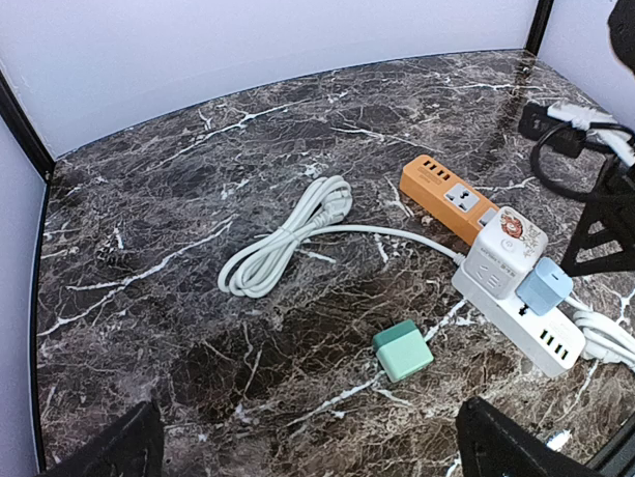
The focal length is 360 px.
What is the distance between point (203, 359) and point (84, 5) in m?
0.53

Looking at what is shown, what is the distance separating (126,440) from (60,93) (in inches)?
24.68

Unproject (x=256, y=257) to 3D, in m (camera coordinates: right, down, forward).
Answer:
(-0.058, 0.018, 0.336)

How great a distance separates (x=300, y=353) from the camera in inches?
12.62

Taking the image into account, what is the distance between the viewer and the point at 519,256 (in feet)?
0.88

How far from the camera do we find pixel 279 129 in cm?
51.4

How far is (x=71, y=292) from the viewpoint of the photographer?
1.165ft

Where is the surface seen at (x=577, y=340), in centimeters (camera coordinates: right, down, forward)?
(26.0, 10.1, 27.9)

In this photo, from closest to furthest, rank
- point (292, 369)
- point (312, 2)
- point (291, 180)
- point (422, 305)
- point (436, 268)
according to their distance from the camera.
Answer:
point (292, 369) < point (422, 305) < point (436, 268) < point (291, 180) < point (312, 2)

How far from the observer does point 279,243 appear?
35.6 cm

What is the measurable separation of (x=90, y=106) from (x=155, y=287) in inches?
15.27

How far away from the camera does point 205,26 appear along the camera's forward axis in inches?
19.42

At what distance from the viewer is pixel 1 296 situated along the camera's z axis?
1.084 ft

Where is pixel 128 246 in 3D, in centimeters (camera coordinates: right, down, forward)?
(-23.1, 1.0, 39.5)

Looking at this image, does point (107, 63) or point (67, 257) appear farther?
point (107, 63)

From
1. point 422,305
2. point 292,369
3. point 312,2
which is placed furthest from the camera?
point 312,2

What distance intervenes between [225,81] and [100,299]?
1.419 ft

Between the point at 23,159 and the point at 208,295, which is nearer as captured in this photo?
the point at 208,295

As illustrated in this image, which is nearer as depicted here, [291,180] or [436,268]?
[436,268]

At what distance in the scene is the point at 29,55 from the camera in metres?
0.38

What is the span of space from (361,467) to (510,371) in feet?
0.56

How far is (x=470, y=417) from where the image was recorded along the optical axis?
0.282 feet

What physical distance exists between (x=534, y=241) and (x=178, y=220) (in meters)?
0.39
